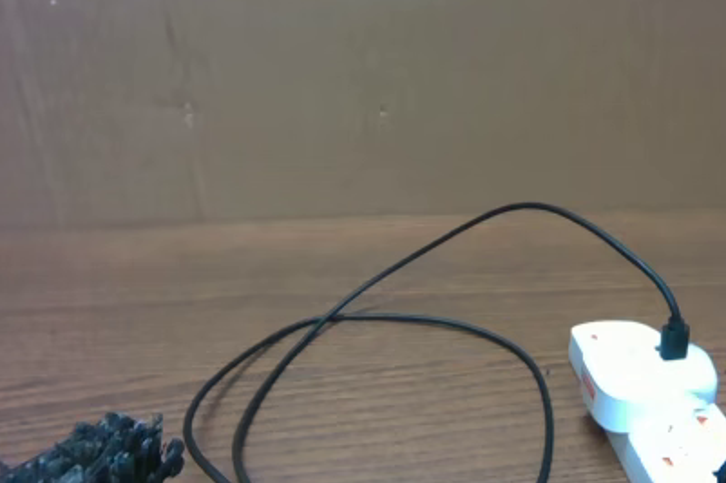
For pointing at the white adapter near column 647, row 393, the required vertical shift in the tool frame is down.
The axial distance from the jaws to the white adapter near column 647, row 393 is 173 millimeters.
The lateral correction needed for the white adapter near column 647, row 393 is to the right.
